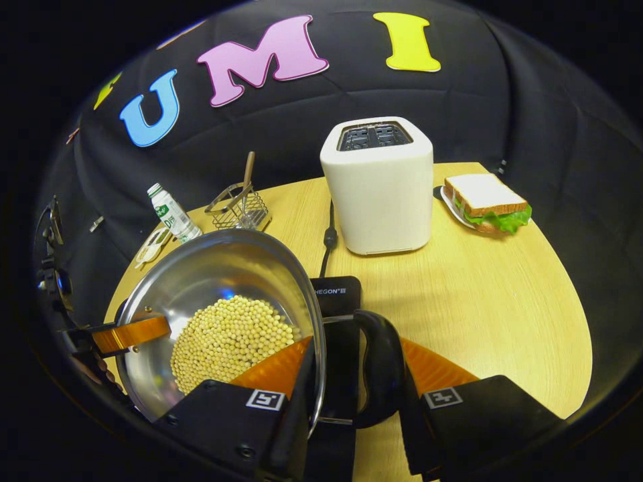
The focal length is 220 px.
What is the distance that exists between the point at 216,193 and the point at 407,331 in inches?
32.29

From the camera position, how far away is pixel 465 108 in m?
0.433

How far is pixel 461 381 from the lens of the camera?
0.193 ft

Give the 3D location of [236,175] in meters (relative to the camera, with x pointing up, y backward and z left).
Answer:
(0.265, -0.697, 0.312)

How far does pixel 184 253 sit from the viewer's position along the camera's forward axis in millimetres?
217

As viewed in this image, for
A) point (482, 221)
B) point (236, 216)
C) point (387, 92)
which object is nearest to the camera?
point (482, 221)

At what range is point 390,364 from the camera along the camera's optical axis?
8.7cm

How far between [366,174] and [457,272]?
7.11 inches

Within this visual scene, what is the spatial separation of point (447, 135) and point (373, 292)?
633 millimetres

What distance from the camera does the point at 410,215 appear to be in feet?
0.762

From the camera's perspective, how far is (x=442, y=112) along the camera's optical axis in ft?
1.528

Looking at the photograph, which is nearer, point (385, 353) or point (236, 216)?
point (385, 353)

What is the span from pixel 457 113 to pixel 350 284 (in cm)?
68.4

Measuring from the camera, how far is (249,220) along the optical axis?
41.0 cm

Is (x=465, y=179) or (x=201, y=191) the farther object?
(x=201, y=191)

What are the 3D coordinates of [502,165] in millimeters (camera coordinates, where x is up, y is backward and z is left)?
(347, -551, -684)

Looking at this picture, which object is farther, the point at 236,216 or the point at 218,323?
the point at 236,216

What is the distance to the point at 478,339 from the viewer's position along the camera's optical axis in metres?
0.158

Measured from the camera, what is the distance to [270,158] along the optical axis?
0.648 meters

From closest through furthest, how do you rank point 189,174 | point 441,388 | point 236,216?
1. point 441,388
2. point 236,216
3. point 189,174

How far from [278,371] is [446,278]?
0.231 meters

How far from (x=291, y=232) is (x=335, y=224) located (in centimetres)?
8.7

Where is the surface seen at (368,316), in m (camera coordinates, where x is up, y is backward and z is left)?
(-0.057, -0.131, -0.030)
